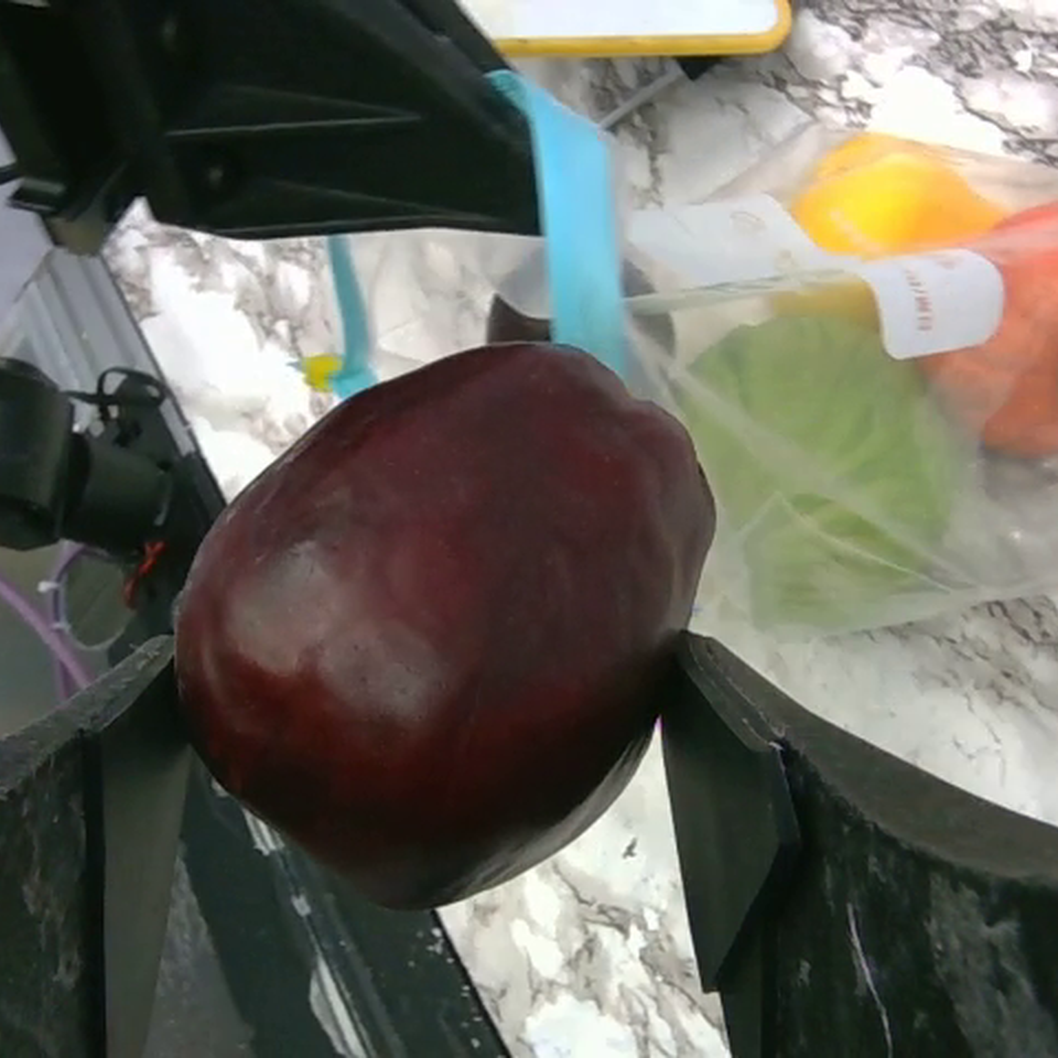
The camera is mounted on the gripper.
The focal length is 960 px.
- What's the grasp width for the dark red-brown fruit at 437,596 in centimeters? No need to be exact. Tell me briefly.
- 6 cm wide.
